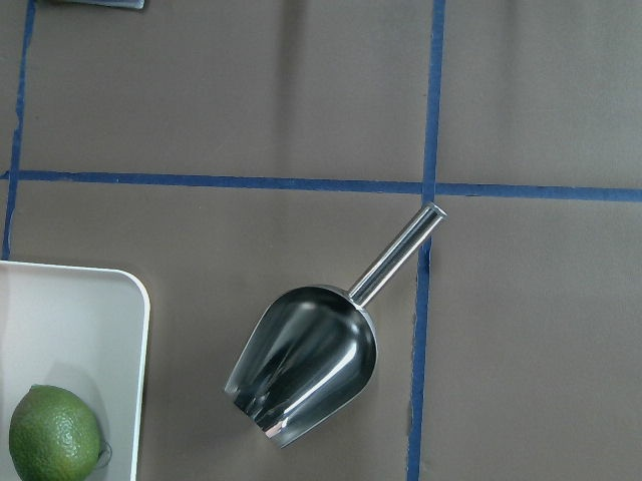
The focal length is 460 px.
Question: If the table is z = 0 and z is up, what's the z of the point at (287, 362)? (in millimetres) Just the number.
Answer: 33

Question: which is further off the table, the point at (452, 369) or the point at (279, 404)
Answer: point at (279, 404)

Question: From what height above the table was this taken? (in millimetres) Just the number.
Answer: 402

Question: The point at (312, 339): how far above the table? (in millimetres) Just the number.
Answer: 37

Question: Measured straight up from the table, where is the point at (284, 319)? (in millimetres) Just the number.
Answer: 39

